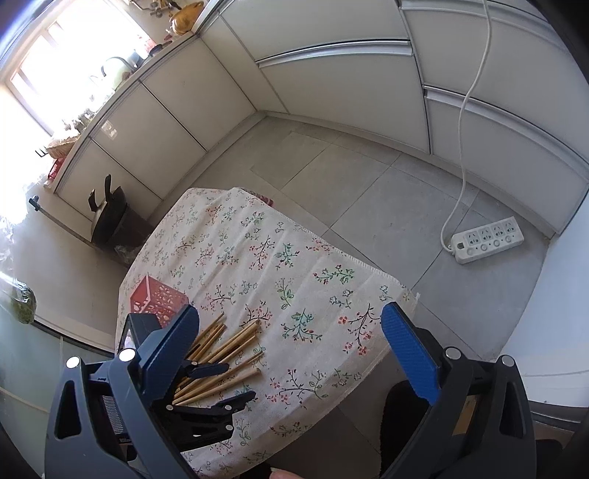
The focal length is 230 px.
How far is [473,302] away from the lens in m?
0.373

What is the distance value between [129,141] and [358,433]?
154.1 cm

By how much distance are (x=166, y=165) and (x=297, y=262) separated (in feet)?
3.953

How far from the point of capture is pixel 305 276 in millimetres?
312

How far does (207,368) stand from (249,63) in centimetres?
112.8

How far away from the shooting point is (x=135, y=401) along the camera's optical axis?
43 mm

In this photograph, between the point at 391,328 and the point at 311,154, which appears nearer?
the point at 391,328

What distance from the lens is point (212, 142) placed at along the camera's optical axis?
1.233 m

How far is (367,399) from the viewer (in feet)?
1.276

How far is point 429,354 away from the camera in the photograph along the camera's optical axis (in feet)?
0.216

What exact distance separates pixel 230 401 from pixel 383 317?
0.657 ft

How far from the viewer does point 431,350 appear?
6.8cm

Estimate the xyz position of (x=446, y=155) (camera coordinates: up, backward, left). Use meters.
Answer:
(0.232, -0.458, -0.410)

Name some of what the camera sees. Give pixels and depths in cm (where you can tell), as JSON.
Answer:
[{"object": "chopsticks", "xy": [224, 353], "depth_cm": 30.9}, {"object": "white power strip", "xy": [486, 240]}, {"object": "holder", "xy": [158, 300], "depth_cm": 32.0}, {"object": "dark pot", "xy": [108, 217], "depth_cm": 82.6}, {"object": "grey tiled floor", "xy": [350, 176], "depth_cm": 72.8}]

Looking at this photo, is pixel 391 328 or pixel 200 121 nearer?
pixel 391 328

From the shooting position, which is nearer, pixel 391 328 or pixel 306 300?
pixel 391 328

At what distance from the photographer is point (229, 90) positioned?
42.69 inches

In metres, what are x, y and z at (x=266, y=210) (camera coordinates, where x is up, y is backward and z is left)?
(0.063, -0.425, 0.046)
